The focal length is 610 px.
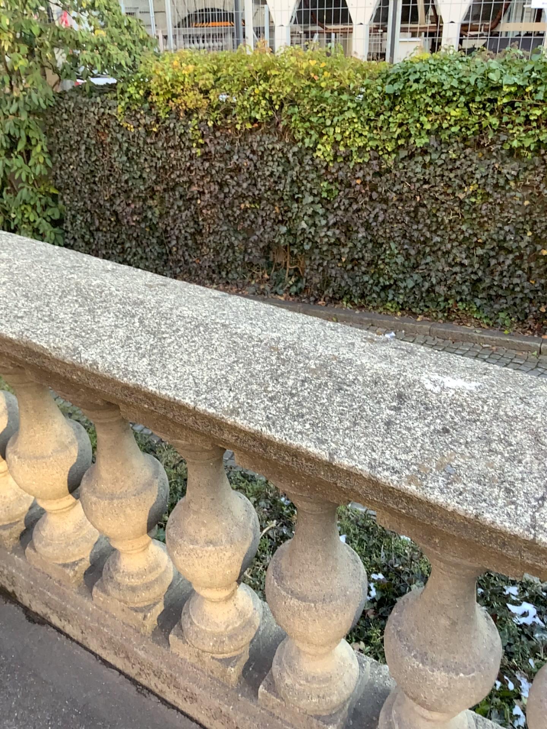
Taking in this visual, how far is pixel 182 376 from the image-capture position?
3.00 feet

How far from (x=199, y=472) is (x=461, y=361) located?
1.85 ft

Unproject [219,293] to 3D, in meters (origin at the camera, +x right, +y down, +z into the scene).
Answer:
(-0.10, -0.12, 1.15)

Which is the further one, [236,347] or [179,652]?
[179,652]

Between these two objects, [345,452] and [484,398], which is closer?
[345,452]

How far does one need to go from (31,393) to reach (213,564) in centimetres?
59

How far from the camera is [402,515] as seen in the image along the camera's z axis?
808 millimetres

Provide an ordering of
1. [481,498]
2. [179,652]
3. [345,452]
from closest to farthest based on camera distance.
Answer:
[481,498], [345,452], [179,652]

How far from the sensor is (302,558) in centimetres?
112

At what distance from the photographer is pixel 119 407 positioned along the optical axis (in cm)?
112

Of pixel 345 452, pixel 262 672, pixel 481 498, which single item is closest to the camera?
pixel 481 498

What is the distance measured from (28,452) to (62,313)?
1.94 feet

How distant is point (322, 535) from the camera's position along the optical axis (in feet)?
3.62

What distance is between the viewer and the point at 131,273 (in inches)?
48.1

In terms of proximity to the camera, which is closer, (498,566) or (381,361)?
(498,566)

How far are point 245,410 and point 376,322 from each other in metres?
0.36

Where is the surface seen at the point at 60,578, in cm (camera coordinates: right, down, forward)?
(-57, 60, 164)

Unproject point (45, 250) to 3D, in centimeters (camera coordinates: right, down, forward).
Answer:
(-49, -23, 130)

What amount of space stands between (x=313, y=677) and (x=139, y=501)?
526 millimetres

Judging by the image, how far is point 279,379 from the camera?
892 mm

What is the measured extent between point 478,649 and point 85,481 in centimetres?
89

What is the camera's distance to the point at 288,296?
1.21 m

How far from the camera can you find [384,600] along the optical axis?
2783mm
